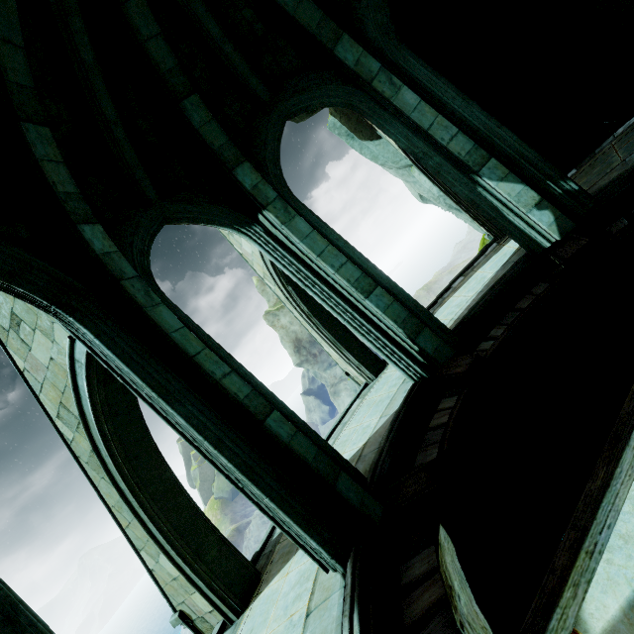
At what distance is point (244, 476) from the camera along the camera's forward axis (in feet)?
12.4

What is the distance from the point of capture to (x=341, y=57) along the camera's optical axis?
5840 millimetres

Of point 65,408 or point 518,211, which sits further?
point 518,211

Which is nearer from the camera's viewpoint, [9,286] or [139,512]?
[9,286]

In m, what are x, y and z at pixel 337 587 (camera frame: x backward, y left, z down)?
(-3.64, -0.23, 3.11)

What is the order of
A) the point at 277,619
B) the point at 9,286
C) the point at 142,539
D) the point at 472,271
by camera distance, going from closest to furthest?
1. the point at 9,286
2. the point at 277,619
3. the point at 142,539
4. the point at 472,271

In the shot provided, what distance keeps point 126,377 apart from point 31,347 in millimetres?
2028

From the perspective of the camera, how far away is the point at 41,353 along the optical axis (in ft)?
15.7

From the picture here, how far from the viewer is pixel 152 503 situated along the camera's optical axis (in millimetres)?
5203

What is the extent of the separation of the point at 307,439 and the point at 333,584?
5.38 feet

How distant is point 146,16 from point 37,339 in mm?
5063

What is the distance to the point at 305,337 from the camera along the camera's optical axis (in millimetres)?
51531

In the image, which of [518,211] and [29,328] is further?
[518,211]

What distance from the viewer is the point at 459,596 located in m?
2.88

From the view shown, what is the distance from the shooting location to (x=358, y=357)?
9.49 metres

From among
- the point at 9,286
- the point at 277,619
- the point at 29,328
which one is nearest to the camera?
the point at 9,286

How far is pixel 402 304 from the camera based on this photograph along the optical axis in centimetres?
631

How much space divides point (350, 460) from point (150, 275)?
5010 millimetres

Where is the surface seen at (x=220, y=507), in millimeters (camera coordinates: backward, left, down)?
(-59594, 18157, 35849)

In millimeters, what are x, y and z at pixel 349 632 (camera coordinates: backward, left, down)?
(-2902, -295, 2889)

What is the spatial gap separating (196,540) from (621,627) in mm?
5716

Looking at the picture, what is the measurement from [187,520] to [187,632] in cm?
7620

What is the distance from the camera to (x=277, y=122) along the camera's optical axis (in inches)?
259
